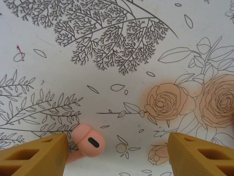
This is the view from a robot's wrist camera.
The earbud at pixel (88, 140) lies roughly 20 mm from the fingertips.
